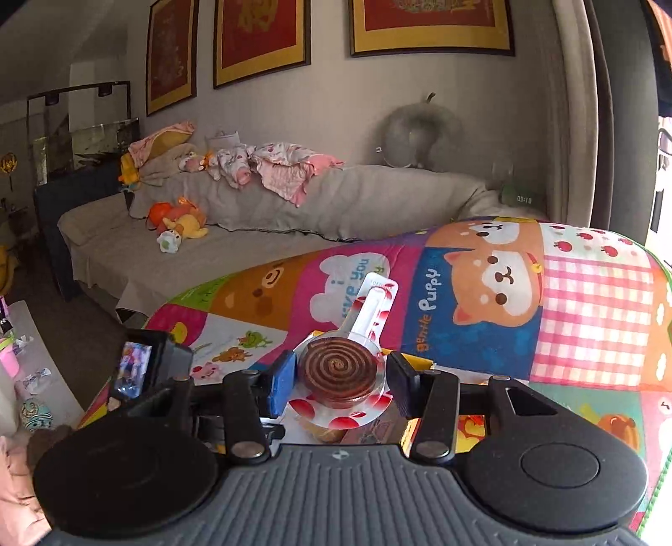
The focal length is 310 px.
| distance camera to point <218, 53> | 56.0 in |
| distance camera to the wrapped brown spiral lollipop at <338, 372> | 5.2 in |
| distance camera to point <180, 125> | 67.7 in |
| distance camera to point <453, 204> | 38.1 in |
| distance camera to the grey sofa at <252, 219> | 55.8 in |
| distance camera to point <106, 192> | 73.7 in |
